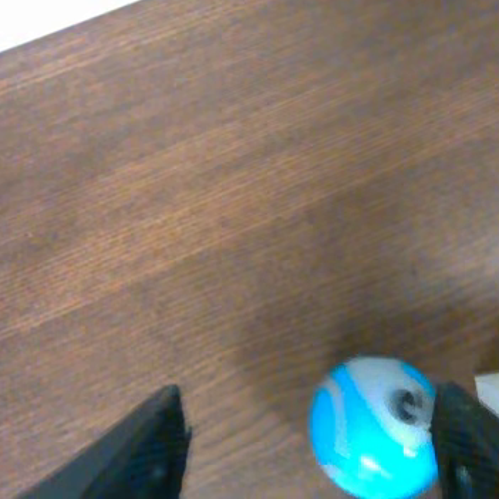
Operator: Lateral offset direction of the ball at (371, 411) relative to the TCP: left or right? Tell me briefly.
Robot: To reach the ball at (371, 411), the hand has to go right.
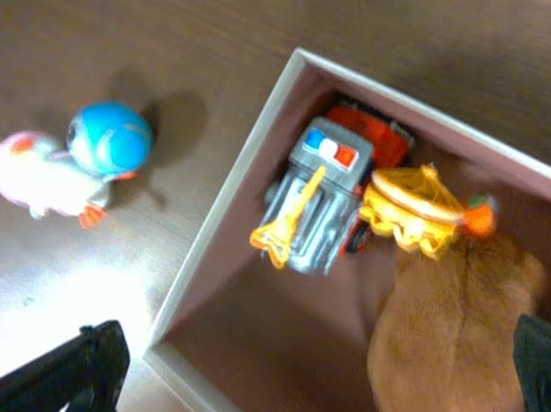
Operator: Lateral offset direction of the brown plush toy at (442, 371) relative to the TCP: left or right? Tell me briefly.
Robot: To reach the brown plush toy at (442, 371), the hand has to go right.
